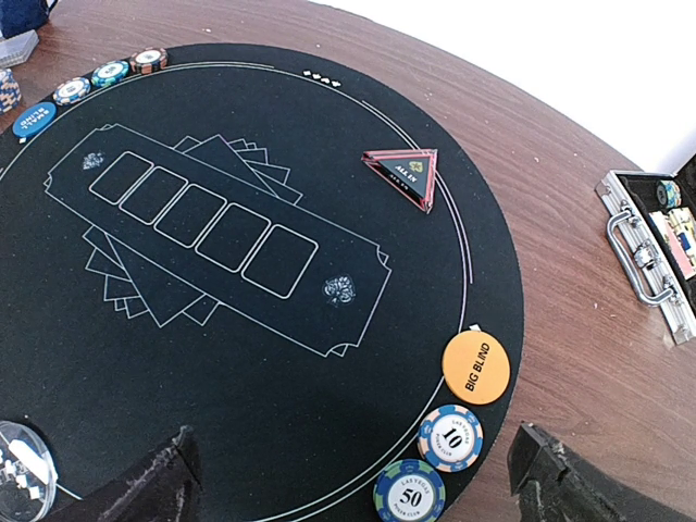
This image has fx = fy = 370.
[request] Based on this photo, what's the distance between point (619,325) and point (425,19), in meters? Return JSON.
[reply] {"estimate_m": 0.460}
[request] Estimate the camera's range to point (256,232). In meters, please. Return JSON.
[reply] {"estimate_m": 0.237}
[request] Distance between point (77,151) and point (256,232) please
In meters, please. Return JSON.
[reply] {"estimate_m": 0.178}
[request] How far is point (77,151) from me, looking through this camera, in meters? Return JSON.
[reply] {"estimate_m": 0.237}
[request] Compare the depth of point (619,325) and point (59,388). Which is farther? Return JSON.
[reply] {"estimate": "point (619,325)"}
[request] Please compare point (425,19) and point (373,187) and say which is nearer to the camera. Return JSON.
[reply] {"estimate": "point (373,187)"}
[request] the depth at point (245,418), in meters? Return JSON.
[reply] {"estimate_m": 0.177}
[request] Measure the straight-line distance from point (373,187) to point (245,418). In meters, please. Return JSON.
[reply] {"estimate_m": 0.186}
